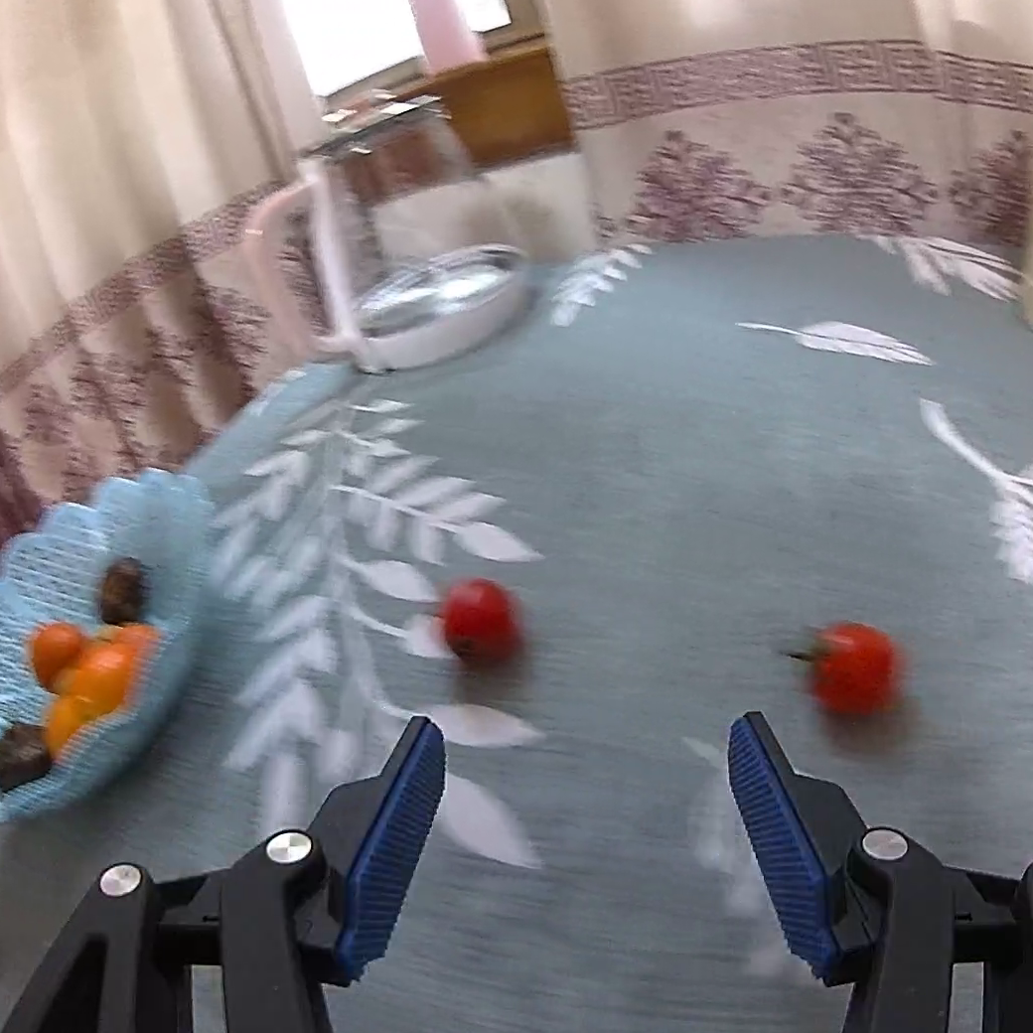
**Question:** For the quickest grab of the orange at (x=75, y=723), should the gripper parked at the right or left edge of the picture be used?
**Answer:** left

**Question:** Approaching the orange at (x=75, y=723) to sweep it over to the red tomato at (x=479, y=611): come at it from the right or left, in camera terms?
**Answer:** left

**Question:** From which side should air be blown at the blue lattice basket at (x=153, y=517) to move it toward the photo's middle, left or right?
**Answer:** left

